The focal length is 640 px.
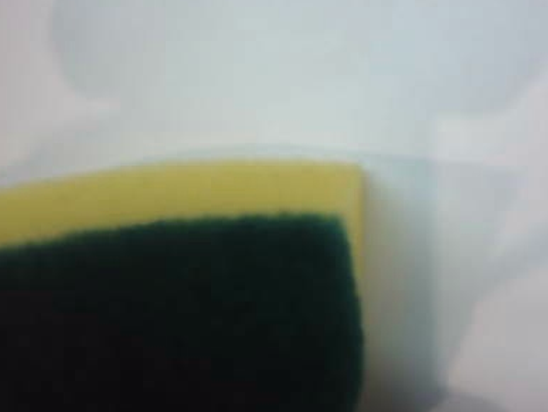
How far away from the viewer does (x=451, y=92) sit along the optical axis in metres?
0.09

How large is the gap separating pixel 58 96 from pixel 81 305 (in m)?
0.05

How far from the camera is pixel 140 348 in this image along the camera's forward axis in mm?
84

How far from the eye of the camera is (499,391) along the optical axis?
0.09m

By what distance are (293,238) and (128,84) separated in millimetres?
46

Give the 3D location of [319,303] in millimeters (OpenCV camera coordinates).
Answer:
(6, 13, 87)

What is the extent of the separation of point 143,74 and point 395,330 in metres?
0.06

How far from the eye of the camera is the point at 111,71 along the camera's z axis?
0.11 meters

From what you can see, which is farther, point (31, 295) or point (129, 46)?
point (129, 46)

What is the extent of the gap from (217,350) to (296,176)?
29 millimetres

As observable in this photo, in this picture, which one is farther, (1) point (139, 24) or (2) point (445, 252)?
(1) point (139, 24)

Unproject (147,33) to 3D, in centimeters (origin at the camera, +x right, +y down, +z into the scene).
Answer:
(-2.1, -2.9, 10.9)

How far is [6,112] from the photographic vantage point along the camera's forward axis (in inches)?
4.89

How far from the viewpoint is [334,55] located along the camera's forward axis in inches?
3.71

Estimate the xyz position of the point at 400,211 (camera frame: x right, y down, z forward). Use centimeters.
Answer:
(1.8, 0.1, 9.1)

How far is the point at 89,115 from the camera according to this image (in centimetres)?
11.5

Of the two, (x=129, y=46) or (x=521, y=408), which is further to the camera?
(x=129, y=46)

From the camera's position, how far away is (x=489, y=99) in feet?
0.28

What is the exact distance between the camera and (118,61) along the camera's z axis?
0.11 m

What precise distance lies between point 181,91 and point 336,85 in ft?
0.09

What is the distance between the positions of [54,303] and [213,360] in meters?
0.02
